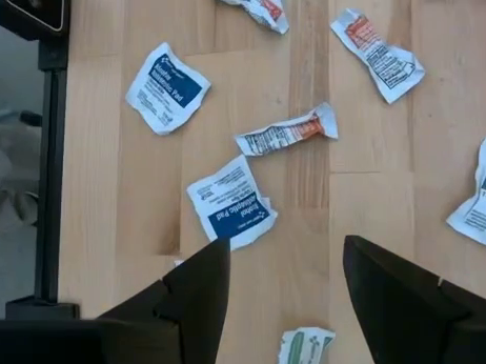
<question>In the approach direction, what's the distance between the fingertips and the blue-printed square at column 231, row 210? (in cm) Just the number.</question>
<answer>10</answer>
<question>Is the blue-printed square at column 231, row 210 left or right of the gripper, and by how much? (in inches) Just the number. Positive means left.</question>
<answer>+1</answer>
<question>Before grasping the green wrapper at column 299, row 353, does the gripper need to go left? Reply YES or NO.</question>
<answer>NO</answer>
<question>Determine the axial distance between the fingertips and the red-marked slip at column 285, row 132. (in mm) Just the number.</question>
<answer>108</answer>
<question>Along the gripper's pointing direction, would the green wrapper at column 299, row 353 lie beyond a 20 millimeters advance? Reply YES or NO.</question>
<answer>YES</answer>
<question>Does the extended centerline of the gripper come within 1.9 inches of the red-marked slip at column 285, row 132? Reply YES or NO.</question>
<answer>YES</answer>
